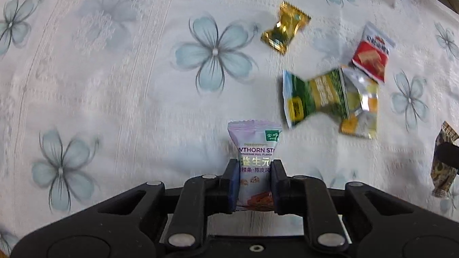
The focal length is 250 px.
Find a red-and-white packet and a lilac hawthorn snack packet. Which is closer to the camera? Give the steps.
Red-and-white packet: at (371, 56), depth ≈ 26.8 cm
Lilac hawthorn snack packet: at (255, 153), depth ≈ 15.3 cm
Comparison: 15.3 < 26.8
Answer: lilac hawthorn snack packet
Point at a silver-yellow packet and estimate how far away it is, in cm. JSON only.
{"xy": [362, 109], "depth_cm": 24.0}
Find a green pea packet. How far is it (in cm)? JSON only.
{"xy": [314, 97], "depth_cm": 22.1}
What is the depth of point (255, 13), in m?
0.248
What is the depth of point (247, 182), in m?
0.146
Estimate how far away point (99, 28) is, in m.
0.201
